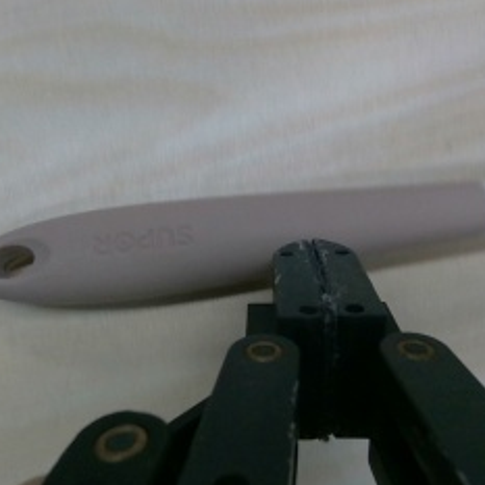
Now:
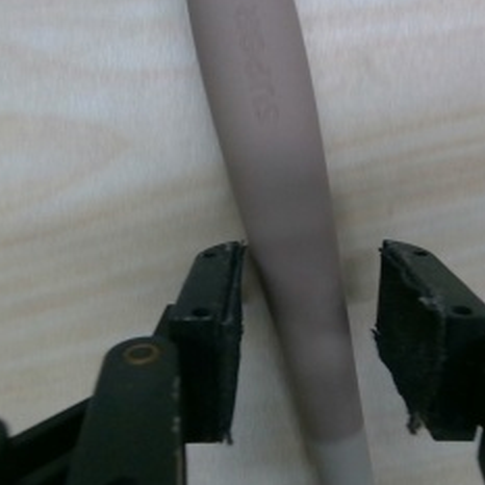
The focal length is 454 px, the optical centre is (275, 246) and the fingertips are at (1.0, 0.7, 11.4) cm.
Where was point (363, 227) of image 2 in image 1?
[425, 161]
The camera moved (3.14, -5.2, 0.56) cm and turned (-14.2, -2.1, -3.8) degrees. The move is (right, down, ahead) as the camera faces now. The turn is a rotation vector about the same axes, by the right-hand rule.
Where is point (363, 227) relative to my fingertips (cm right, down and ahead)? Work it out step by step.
In image 1: (425, 161)
Lens distortion: small
Without the rotation = (425, 161) rotated by (14.2, 2.1, 3.8) degrees = (467, 46)
Disparity in y = 46 − 227 = -181 px
Pixels from centre = 46 − 246 = -200 px
Depth = (focal length × move down − pixels from centre × move ahead) / disparity = (454 × (-5.2) − (-200) × 0.56) / (-181) = (-2360.8 − (-112)) / (-181) = -2248.8 / (-181) = 12.4 cm
Right of the camera = (x − centre x) × depth / focal length = (363 − 275) × 12.4 / 454 = 2.4 cm
Down from the camera = (y − centre y) × depth / focal length = (227 − 246) × 12.4 / 454 = -0.5 cm
From the fingertips = (right, down, depth) − fingertips = (2.4, -0.5, 12.4) − (1.0, 0.7, 11.4) = (1.4, -1.2, 1.0) cm
Is that point where the fingertips would close? maybe
